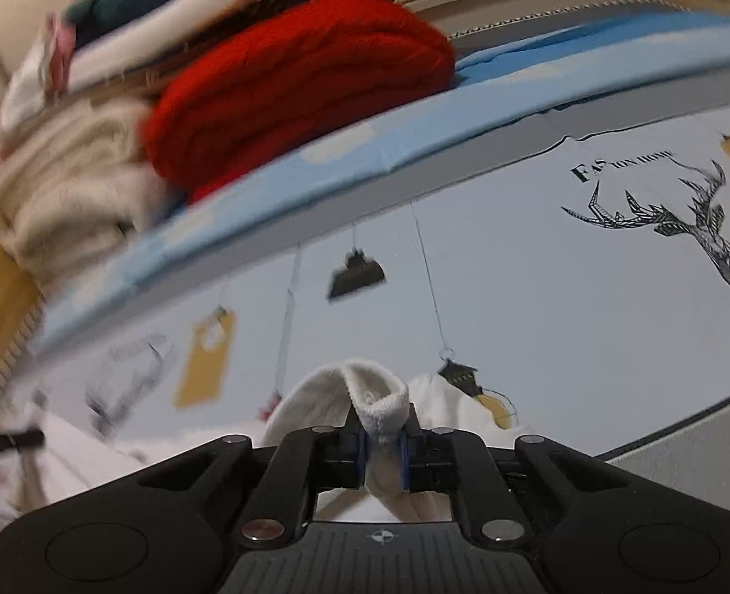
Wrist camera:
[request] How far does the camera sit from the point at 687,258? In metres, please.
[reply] 0.220 m
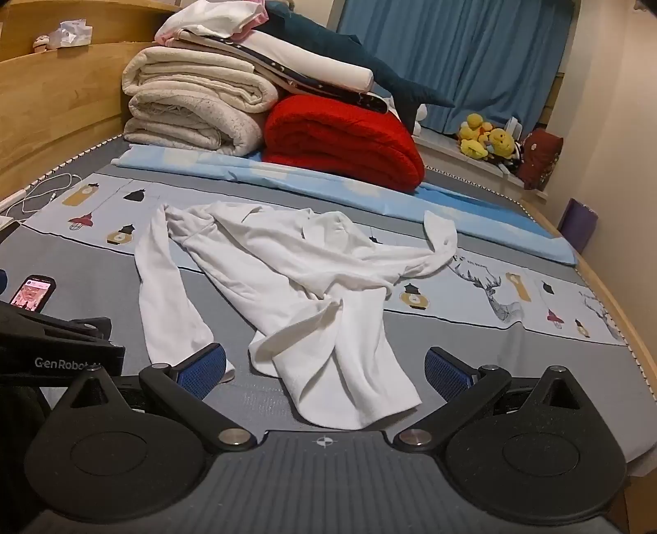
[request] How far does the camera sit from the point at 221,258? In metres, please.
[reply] 0.515 m
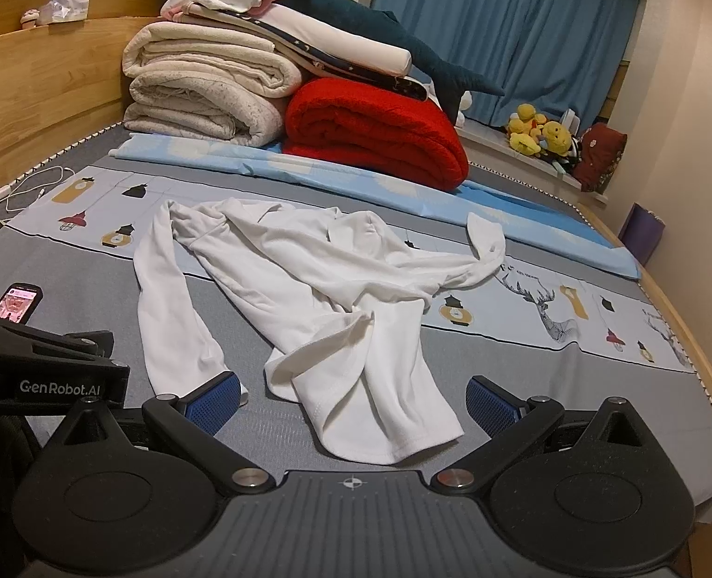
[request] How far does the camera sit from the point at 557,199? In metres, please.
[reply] 1.475 m
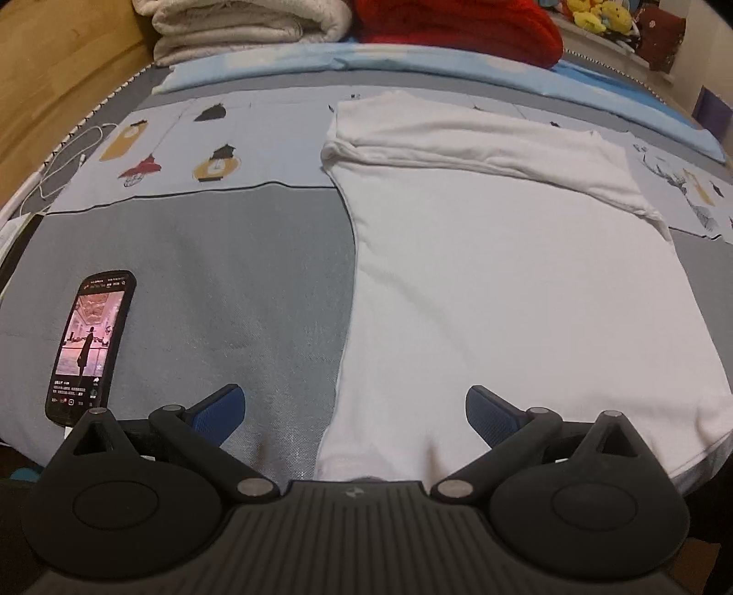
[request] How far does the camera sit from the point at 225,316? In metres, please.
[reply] 0.269 m
